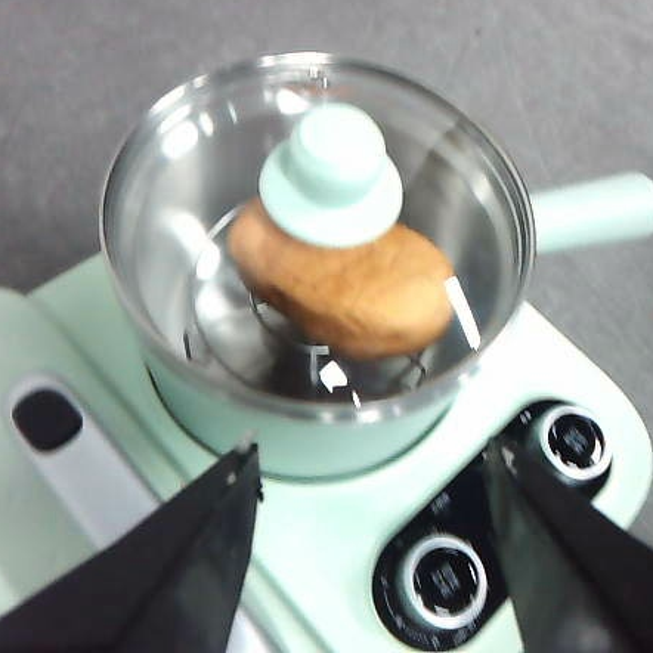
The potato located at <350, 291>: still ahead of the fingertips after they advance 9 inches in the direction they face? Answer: nope
